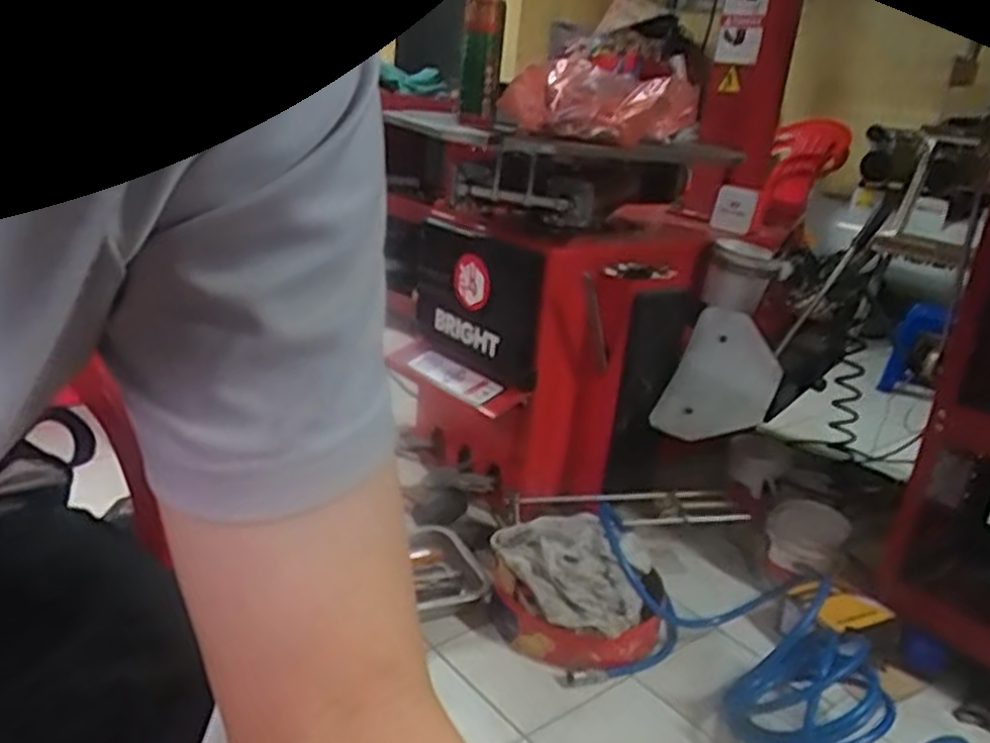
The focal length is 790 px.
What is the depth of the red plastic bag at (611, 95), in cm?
119.5
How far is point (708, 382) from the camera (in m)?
1.29
